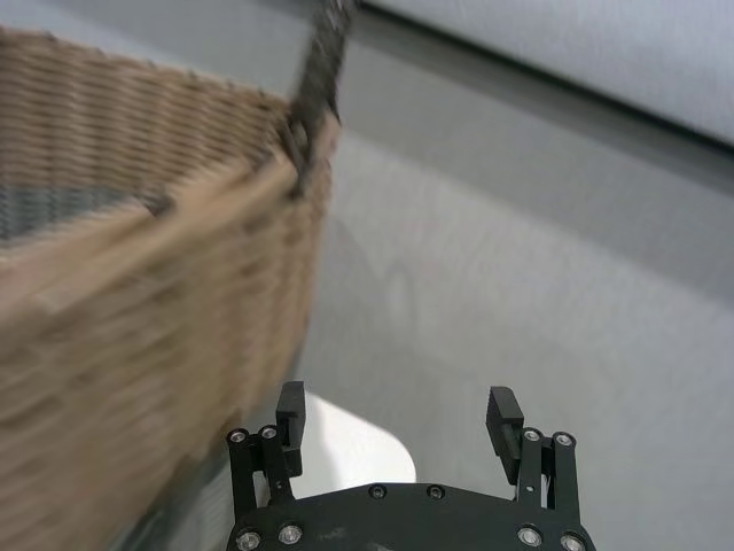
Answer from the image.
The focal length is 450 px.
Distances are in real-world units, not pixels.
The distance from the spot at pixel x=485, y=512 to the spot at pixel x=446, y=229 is 43.7 cm.
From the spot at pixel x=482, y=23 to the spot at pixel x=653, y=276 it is 31.1 cm.
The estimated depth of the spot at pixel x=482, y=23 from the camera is 41.6 cm.
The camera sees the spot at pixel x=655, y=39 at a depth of 38.2 cm.
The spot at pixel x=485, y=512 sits 10.6 cm from the camera.
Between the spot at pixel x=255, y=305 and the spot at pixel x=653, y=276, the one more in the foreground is the spot at pixel x=255, y=305.
